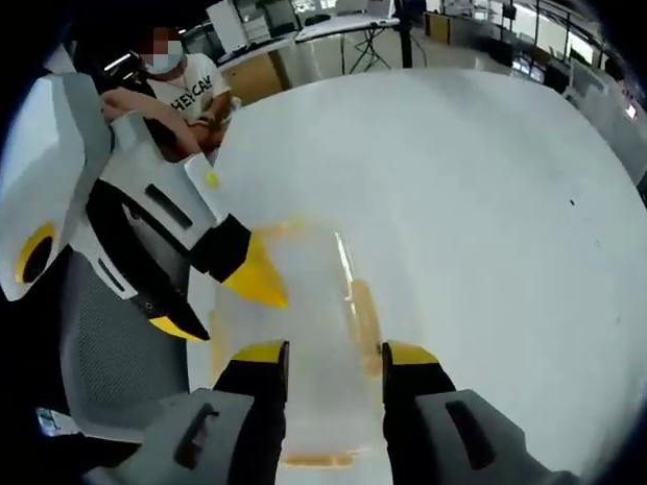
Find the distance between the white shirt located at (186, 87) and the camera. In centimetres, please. 55.2 cm.
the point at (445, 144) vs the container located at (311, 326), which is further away The point at (445, 144).
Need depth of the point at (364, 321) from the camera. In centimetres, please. 19.2 cm.
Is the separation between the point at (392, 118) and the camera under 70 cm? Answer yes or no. Yes.
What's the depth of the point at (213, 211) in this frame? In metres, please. 0.083 m.
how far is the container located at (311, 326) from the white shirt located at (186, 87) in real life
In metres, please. 0.905 m.
